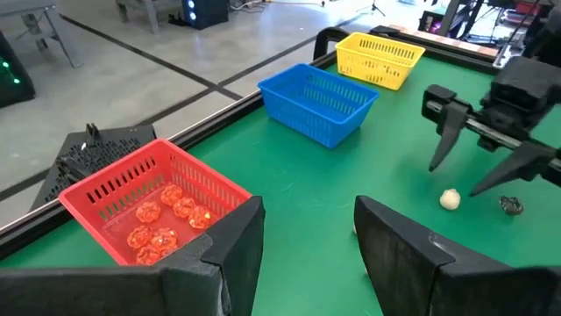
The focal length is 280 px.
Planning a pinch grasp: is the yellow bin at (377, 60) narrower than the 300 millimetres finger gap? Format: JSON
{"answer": true}
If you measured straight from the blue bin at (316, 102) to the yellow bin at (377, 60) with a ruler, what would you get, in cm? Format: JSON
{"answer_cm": 14.8}
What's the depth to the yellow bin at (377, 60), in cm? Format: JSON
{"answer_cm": 53.4}
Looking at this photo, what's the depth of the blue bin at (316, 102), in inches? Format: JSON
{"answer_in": 20.0}
